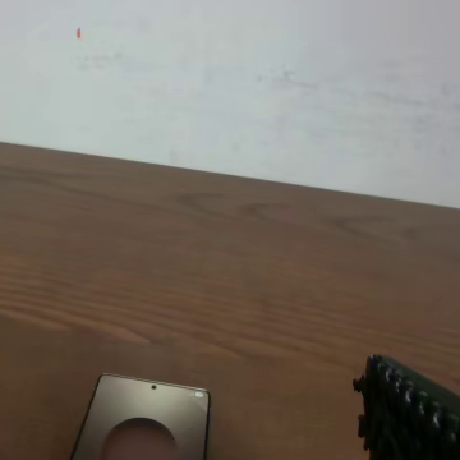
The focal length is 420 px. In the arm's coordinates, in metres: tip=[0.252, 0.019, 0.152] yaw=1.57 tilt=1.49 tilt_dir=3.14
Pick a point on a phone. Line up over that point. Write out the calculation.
Phone: at (145, 423)
Going straight down, the gripper lands: below the picture
Gap right in the picture ~ 0.000 m
Gap up in the picture ~ 0.094 m
Picture right, in the arm's axes = (cos(yaw), sin(yaw)) = (cos(1.57), sin(1.57)) = (0.001, 1.000)
Picture up, in the arm's axes = (-sin(yaw), cos(yaw)) = (-1.000, 0.001)
Move = gap right * picture right + gap up * picture up = 0.000 * (0.001, 1.000) + 0.094 * (-1.000, 0.001) = (-0.094, 0.000) m
Goal = tip + move = (0.252, 0.019) + (-0.094, 0.000) = (0.158, 0.019) m
Distance to move = sqrt((-0.094)**2 + 0.000**2) = 0.094 m
Lined up already (within 0.02 m)? 0.094 >= 0.02, so no
